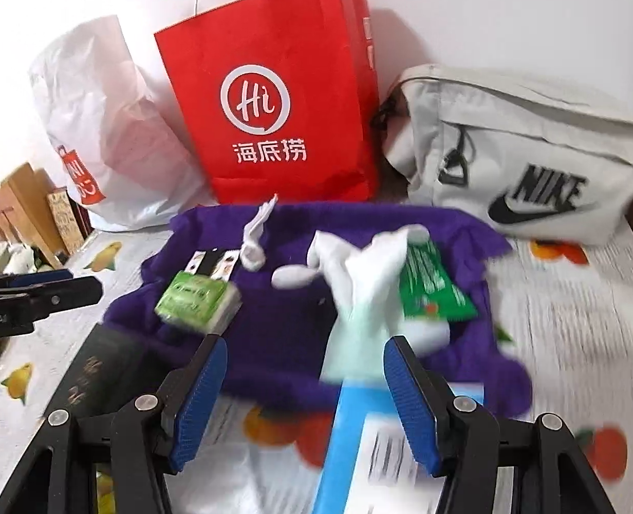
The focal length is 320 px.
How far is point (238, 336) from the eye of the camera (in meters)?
0.28

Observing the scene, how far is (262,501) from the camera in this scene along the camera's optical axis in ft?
0.57

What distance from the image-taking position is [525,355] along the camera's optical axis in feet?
0.72

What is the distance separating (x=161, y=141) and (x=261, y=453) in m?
0.39

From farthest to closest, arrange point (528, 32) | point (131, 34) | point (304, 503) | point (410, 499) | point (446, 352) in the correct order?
1. point (131, 34)
2. point (528, 32)
3. point (446, 352)
4. point (304, 503)
5. point (410, 499)

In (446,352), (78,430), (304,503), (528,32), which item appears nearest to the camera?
(78,430)

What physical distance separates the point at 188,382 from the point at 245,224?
11.88 inches

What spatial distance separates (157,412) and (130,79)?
1.363ft

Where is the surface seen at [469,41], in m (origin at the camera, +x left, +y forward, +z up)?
(-0.197, 0.300, 0.275)

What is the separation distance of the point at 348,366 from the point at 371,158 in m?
0.24

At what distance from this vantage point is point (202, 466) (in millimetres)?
196

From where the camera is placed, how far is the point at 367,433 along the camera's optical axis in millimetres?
154

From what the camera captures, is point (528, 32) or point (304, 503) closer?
point (304, 503)

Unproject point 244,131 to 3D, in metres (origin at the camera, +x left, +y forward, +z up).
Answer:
(0.083, 0.343, 0.147)

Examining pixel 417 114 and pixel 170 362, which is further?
pixel 417 114

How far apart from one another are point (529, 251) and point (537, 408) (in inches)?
7.23

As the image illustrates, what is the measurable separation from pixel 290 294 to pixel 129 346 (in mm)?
157

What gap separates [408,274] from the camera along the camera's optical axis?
241mm

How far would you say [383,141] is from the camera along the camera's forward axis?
36.2 centimetres

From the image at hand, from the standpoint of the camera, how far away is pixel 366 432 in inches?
6.07

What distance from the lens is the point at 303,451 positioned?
20.1 cm

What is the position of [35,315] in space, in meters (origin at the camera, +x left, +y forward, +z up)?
(0.150, 0.118, -0.031)
